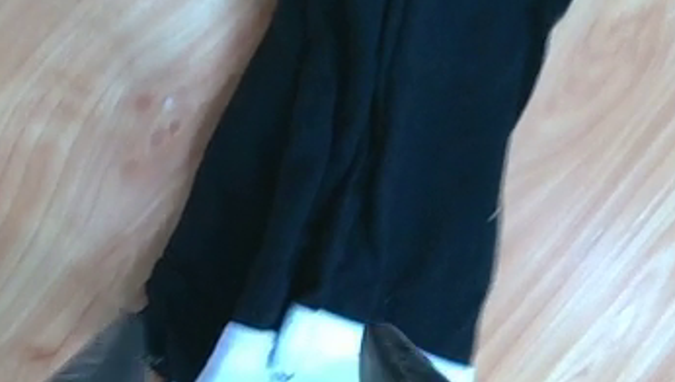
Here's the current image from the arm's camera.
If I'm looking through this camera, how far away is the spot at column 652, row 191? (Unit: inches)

Depth: 12.7 in.

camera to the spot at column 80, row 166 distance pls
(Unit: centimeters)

It's roughly 22.8 cm from the lens.

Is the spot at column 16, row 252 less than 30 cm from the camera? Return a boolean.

true

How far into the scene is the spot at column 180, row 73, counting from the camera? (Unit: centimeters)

Estimated at 23.5 cm.

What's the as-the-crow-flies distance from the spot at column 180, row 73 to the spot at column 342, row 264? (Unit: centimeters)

I'd say 7.0 cm.

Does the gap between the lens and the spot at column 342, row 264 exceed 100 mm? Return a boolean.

true

